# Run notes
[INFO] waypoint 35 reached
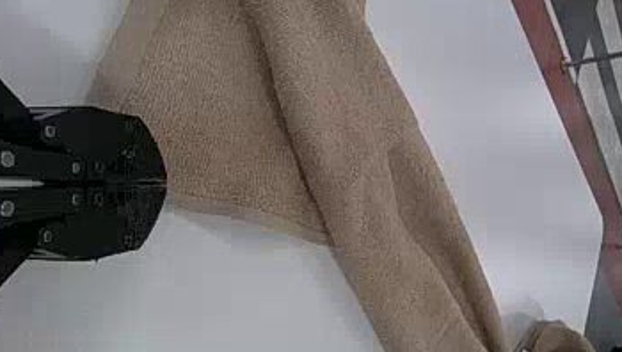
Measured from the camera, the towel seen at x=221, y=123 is 22 cm away.
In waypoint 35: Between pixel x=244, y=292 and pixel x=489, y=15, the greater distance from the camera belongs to pixel x=489, y=15.
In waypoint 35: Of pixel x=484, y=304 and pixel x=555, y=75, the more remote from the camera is pixel x=555, y=75.
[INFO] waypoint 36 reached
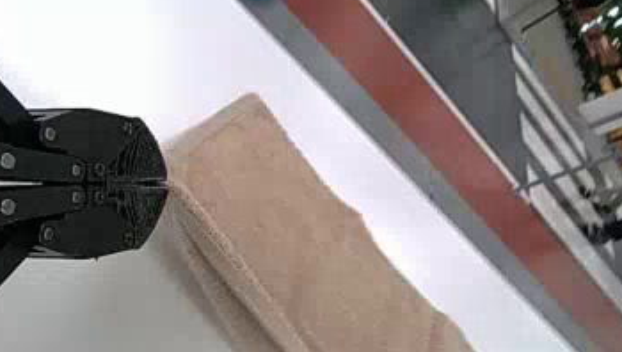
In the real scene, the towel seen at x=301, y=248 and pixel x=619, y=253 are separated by 624 cm, point to point.
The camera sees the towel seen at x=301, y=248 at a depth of 40 cm.
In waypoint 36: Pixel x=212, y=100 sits 41 cm from the camera.
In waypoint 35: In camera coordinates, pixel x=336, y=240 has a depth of 27 cm.
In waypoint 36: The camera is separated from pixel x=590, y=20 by 886 cm.
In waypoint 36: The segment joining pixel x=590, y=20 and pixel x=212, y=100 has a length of 1111 cm.
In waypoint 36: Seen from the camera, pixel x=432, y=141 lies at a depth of 272 cm.
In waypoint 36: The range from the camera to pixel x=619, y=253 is 509 cm.
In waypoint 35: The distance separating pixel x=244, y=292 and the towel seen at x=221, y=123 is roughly 10 cm.
